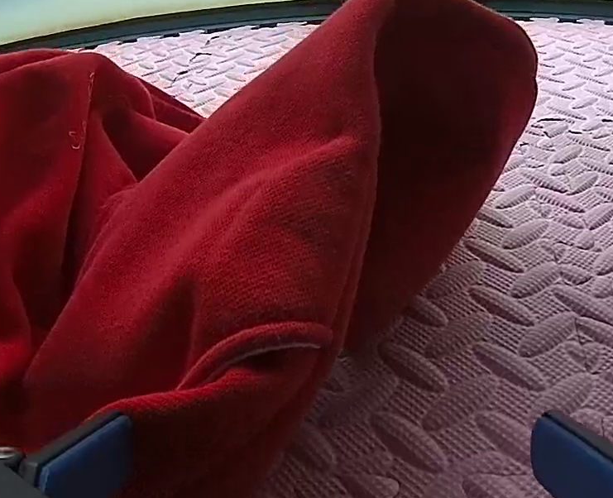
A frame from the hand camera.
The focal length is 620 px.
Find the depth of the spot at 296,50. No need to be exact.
~0.21 meters
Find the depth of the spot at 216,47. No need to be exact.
~0.62 meters
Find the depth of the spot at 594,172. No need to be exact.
~0.34 meters
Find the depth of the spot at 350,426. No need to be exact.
~0.21 meters
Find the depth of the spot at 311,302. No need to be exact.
~0.16 meters
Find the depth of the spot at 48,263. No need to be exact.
~0.25 meters
